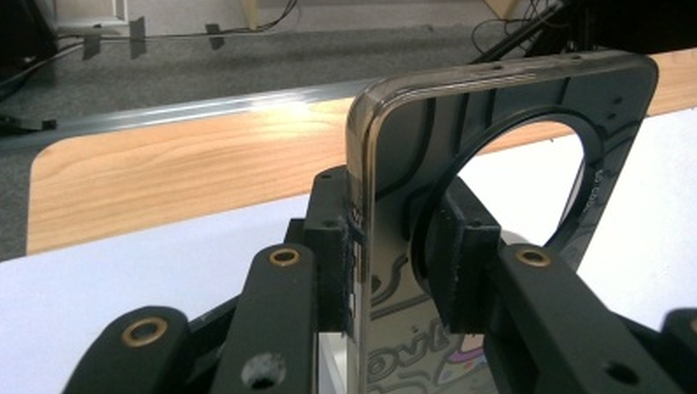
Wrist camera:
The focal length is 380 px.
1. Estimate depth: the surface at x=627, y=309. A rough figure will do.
Roughly 0.26 m
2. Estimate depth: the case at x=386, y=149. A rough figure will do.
Roughly 0.08 m
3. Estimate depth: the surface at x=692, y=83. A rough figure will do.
Roughly 0.47 m
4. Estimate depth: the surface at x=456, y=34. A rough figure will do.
Roughly 1.66 m
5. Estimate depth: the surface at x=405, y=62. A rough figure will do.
Roughly 1.49 m
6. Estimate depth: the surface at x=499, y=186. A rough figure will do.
Roughly 0.30 m
